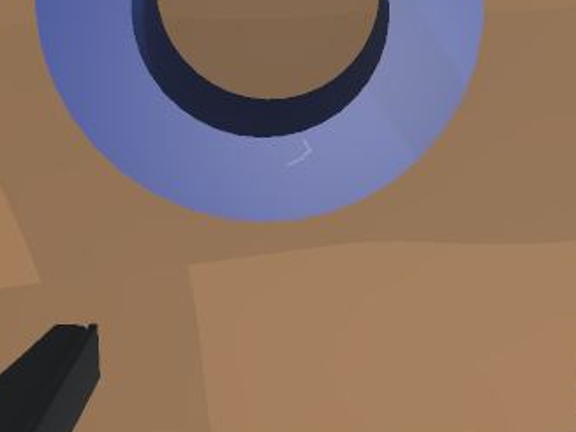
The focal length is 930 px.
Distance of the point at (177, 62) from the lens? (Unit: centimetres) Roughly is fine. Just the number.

13

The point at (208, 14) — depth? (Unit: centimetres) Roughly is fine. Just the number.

13

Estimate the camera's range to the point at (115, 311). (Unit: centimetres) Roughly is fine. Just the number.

15

